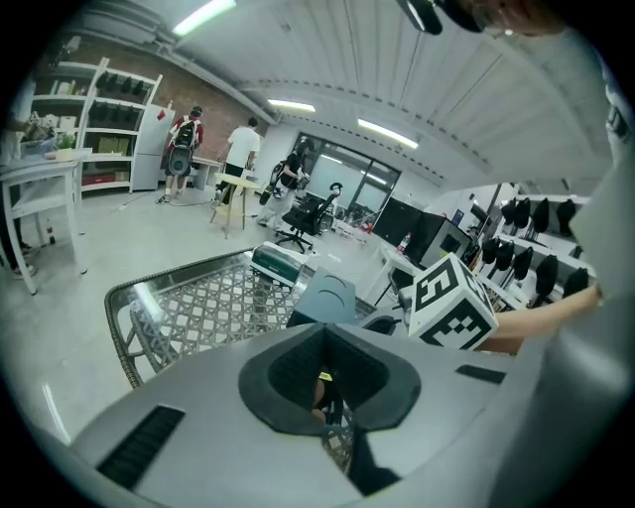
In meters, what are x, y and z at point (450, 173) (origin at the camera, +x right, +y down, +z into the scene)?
(3.185, -1.926, 2.719)

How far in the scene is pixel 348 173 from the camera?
420.3 centimetres

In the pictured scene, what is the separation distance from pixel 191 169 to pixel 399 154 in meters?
5.367

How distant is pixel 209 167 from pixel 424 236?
172.98 inches

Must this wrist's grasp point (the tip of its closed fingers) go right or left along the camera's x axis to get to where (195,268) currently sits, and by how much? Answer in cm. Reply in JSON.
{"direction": "left", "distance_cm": 35.4}

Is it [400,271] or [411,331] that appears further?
[400,271]

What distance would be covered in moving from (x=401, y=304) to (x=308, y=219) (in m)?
2.076

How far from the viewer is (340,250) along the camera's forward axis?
10.019ft

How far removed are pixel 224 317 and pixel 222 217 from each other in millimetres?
2408

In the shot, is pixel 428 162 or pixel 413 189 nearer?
pixel 428 162

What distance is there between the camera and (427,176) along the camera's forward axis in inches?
134.60

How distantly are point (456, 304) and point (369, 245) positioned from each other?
13.217ft

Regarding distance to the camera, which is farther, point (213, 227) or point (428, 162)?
point (428, 162)

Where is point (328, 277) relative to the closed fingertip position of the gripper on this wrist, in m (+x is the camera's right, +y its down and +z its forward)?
(0.020, 0.031, 0.378)

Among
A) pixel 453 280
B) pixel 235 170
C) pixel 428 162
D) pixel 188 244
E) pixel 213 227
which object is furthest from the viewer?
pixel 428 162

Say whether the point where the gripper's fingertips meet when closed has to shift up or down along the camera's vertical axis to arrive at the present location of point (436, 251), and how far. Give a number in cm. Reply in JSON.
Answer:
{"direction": "up", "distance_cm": 5.6}

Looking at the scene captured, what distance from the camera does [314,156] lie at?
4302 millimetres

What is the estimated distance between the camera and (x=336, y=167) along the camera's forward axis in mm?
4249

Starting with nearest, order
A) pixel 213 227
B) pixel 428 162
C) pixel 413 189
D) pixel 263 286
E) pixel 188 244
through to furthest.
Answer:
pixel 263 286 → pixel 188 244 → pixel 213 227 → pixel 428 162 → pixel 413 189

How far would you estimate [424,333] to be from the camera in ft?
0.335

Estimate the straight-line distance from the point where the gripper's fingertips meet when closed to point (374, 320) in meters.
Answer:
0.126

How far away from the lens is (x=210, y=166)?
9.373 ft

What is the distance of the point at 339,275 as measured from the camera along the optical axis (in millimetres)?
2082

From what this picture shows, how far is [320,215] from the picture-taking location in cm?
215.7

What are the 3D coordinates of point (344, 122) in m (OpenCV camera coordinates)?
(0.628, -3.353, 3.146)

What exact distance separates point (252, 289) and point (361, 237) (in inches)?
155.16

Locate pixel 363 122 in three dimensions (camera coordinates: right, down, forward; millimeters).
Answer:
(806, -2421, 2231)
